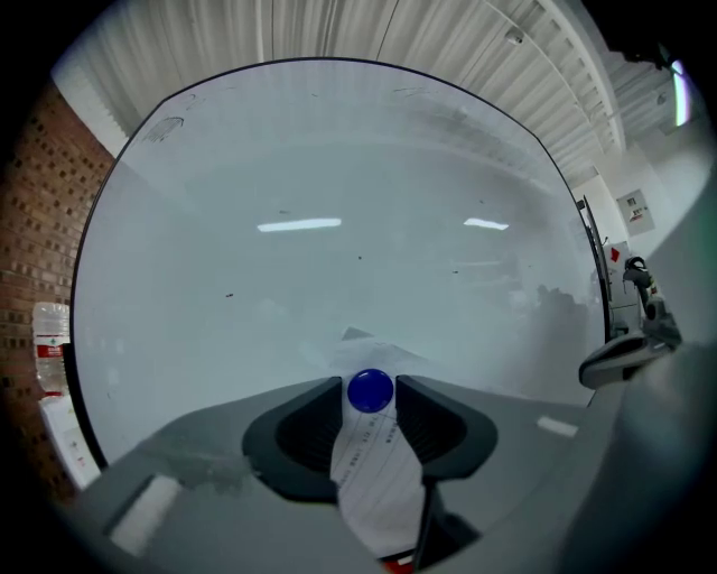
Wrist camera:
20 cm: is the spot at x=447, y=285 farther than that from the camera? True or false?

false

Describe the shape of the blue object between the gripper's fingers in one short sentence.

It is round.

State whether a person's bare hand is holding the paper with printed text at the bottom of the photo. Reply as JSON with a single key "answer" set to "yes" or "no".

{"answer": "no"}

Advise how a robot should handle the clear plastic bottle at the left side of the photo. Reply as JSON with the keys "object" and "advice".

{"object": "clear plastic bottle", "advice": "Grip it gently around its sides and keep it upright, since squeezing too hard could crush the thin plastic."}

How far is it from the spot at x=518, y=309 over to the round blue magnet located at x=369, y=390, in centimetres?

16.7 cm

